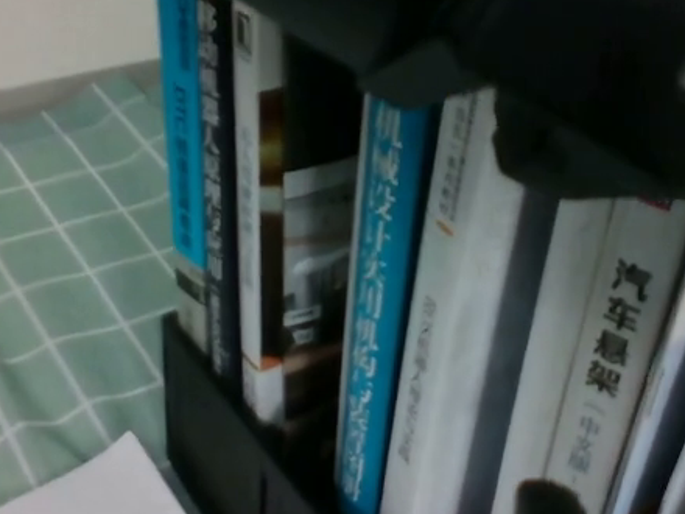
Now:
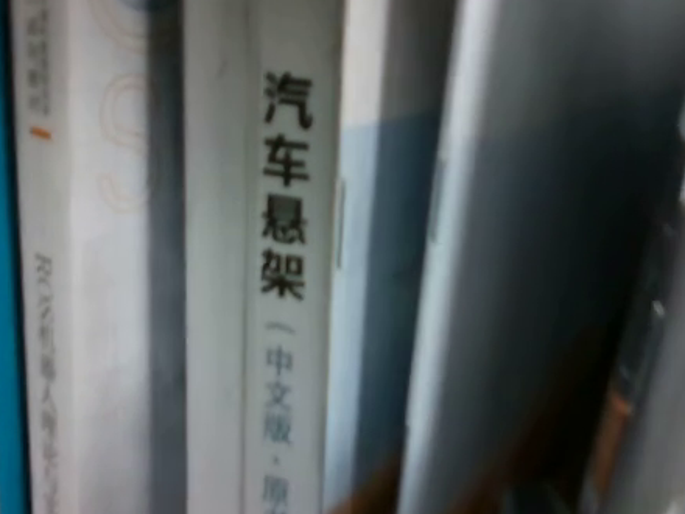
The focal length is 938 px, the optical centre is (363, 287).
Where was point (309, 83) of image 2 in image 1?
[649, 275]
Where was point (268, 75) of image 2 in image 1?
[620, 260]
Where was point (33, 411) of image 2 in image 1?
[404, 381]
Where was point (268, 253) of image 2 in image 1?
[596, 362]
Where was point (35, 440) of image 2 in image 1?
[402, 397]
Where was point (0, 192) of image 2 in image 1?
[404, 242]
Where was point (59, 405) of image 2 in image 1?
[424, 387]
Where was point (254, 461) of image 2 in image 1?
[556, 471]
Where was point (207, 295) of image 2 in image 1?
[543, 358]
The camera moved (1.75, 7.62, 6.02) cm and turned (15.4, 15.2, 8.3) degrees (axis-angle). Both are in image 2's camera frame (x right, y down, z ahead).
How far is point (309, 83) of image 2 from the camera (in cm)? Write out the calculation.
Same point in image 1: (649, 275)
Lens distortion: small
With the camera's turn undone = (649, 275) rotated by (-15.4, -15.2, -8.3) degrees = (409, 505)
Disparity in y = 505 - 83 = 422 px
Pixels from centre = 505 - 287 = 218 px
Depth = (focal length * move down - pixels from centre * move ahead) / disparity = (938 * 7.62 - 218 * 6.02) / 422 = (7147.56 - 1312.36) / 422 = 5835.2 / 422 = 13.8 cm
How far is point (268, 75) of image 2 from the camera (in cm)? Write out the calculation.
Same point in image 1: (620, 260)
Lens distortion: small
With the camera's turn undone = (620, 260) rotated by (-15.4, -15.2, -8.3) degrees = (379, 495)
Disparity in y = 495 - 75 = 420 px
Pixels from centre = 495 - 287 = 208 px
Depth = (focal length * move down - pixels from centre * move ahead) / disparity = (938 * 7.62 - 208 * 6.02) / 420 = (7147.56 - 1252.16) / 420 = 5895.4 / 420 = 14.0 cm
